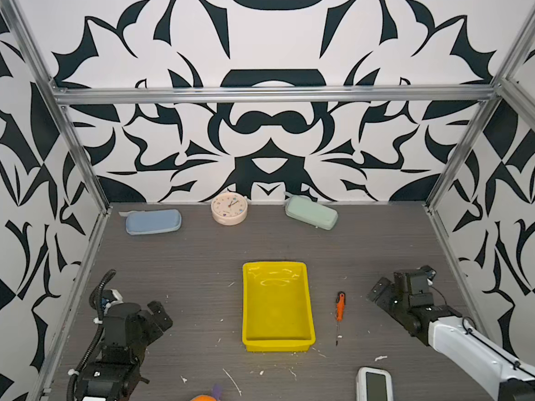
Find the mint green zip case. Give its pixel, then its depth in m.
(316, 214), 1.183 m
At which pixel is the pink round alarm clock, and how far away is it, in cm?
(228, 208), 118.5 cm
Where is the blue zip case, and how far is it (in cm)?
(153, 220), 115.1 cm
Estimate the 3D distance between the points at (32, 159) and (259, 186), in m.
0.681
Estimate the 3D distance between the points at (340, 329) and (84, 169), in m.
0.930
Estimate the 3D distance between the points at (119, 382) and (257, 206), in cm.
80.9
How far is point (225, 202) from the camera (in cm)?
121.2
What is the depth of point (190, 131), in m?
1.066
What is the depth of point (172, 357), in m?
0.895
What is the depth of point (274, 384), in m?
0.851
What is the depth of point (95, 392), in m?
0.533
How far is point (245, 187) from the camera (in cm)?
122.9
